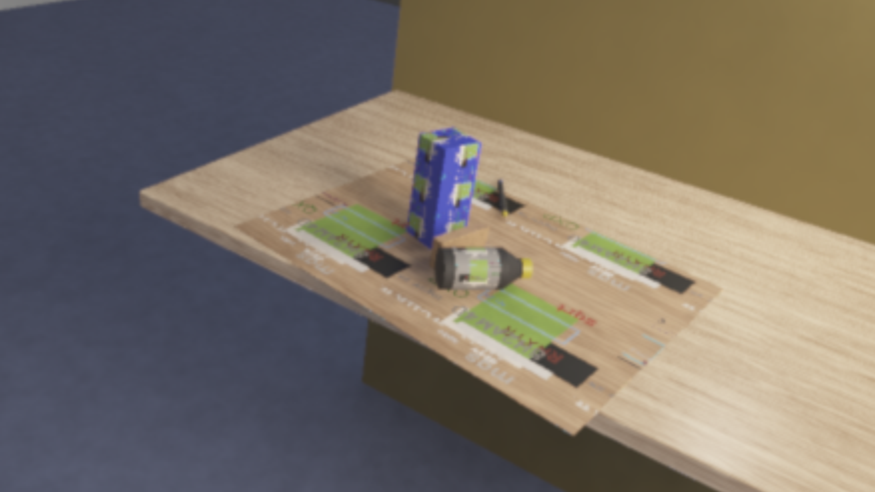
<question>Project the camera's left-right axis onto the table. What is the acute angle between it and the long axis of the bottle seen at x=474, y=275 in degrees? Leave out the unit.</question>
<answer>12</answer>
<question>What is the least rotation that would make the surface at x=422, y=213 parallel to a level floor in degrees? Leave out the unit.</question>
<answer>90</answer>
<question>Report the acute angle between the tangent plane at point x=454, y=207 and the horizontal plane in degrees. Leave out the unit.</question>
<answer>90</answer>
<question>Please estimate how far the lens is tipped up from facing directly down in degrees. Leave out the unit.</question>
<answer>60</answer>
